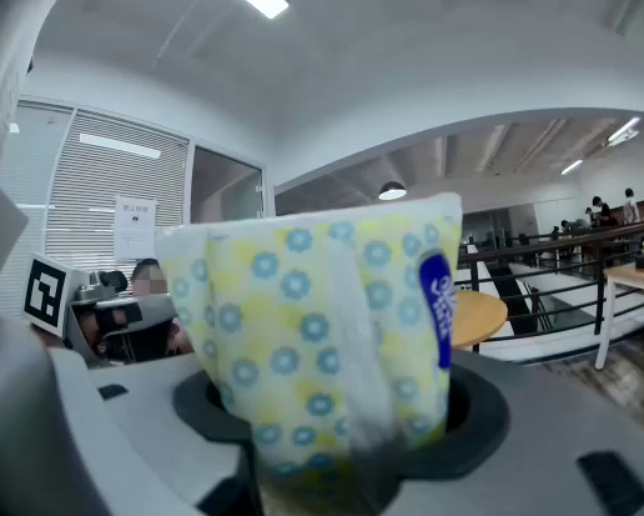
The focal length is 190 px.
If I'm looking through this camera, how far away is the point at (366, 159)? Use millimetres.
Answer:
Somewhere near 1774 millimetres.
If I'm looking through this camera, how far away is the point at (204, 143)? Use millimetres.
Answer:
Somewhere near 1524 millimetres.
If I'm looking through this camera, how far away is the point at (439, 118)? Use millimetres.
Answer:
Somewhere near 1202 millimetres.
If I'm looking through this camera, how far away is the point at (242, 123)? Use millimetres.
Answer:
Somewhere near 1906 millimetres.
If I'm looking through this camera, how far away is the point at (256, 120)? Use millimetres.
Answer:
Somewhere near 2072 millimetres.
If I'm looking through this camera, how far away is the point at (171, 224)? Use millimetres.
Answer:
Somewhere near 1302 millimetres.
